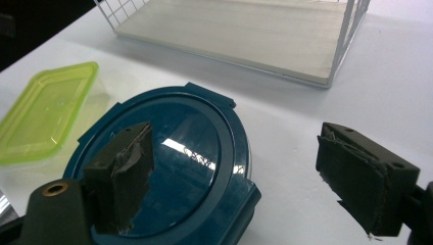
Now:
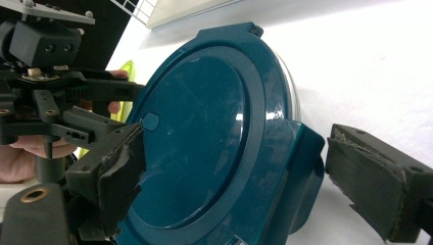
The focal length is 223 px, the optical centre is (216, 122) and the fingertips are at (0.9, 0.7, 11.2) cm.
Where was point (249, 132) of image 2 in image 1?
[217, 177]
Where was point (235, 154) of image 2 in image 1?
[204, 192]
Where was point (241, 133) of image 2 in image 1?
[211, 178]
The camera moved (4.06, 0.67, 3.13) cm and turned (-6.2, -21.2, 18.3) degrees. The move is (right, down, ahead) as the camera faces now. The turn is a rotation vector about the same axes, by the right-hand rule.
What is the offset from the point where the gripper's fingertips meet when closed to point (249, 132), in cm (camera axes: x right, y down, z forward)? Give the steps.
Match in image 1: (217, 177)
Lens distortion: small
Corrected for the turn = (217, 177) rotated by (6.2, 21.2, -18.3) degrees = (316, 139)
Parallax in x = 316 − 249 = 67 px
Pixels from centre = 316 − 216 = 100 px
Depth = (focal length × move right − pixels from centre × move ahead) ÷ parallax = (223 × 4.06 − 100 × 3.13) ÷ 67 = (905.38 − 313) ÷ 67 = 592.38 ÷ 67 = 8.8 cm
Right of the camera = (x − centre x) × depth ÷ focal length = (249 − 216) × 8.8 ÷ 223 = 1.3 cm
Down from the camera = (y − centre y) × depth ÷ focal length = (132 − 122) × 8.8 ÷ 223 = 0.4 cm
From the fingertips = (right, down, depth) − fingertips = (1.3, 0.4, 8.8) − (0.9, 0.7, 11.2) = (0.4, -0.3, -2.4) cm
Is that point where the fingertips would close? yes
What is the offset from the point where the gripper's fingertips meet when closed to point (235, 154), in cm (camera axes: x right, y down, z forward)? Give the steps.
Match in image 1: (204, 192)
Lens distortion: small
Corrected for the turn = (204, 192) rotated by (6.2, 21.2, -18.3) degrees = (307, 157)
Parallax in x = 307 − 235 = 72 px
Pixels from centre = 307 − 216 = 91 px
Depth = (focal length × move right − pixels from centre × move ahead) ÷ parallax = (223 × 4.06 − 91 × 3.13) ÷ 72 = (905.38 − 284.83) ÷ 72 = 620.55 ÷ 72 = 8.6 cm
Right of the camera = (x − centre x) × depth ÷ focal length = (235 − 216) × 8.6 ÷ 223 = 0.7 cm
Down from the camera = (y − centre y) × depth ÷ focal length = (154 − 122) × 8.6 ÷ 223 = 1.2 cm
From the fingertips = (right, down, depth) − fingertips = (0.7, 1.2, 8.6) − (0.9, 0.7, 11.2) = (-0.2, 0.5, -2.6) cm
Is that point where the fingertips would close? maybe
